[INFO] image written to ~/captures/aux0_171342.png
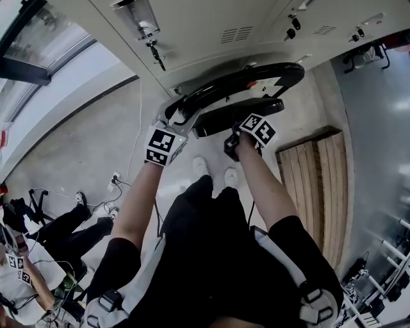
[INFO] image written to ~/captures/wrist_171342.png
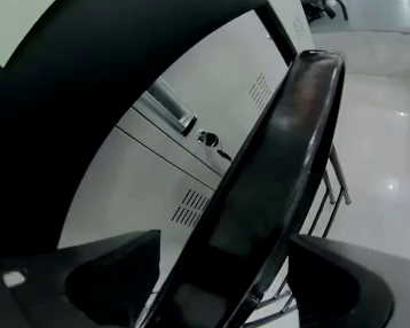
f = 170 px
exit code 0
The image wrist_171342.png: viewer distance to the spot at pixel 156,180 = 253 millimetres.
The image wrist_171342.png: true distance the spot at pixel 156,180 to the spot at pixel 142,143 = 59 millimetres.
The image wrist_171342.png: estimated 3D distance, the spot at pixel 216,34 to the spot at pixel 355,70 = 1148 millimetres.
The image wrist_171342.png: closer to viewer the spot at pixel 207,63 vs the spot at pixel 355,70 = The spot at pixel 207,63.
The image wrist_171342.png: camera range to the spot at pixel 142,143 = 226 millimetres.
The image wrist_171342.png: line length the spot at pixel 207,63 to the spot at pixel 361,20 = 1114 millimetres.
